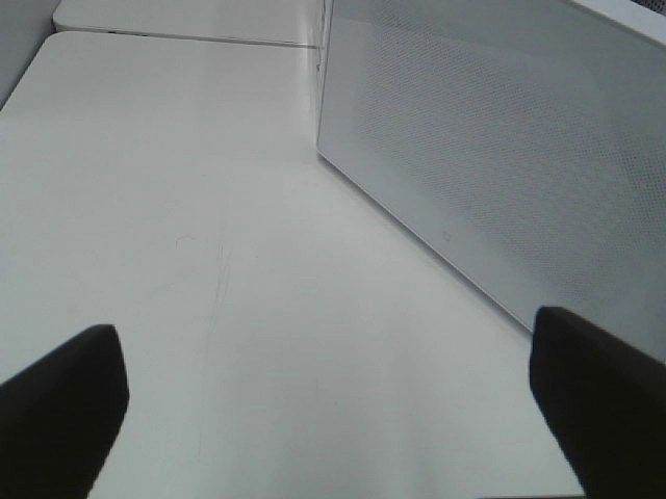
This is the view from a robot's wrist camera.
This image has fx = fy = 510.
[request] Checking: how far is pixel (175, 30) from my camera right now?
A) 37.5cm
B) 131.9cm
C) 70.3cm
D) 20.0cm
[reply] C
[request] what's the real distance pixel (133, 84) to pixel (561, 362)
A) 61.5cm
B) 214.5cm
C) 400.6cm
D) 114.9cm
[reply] A
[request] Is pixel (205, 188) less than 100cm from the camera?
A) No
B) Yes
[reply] B
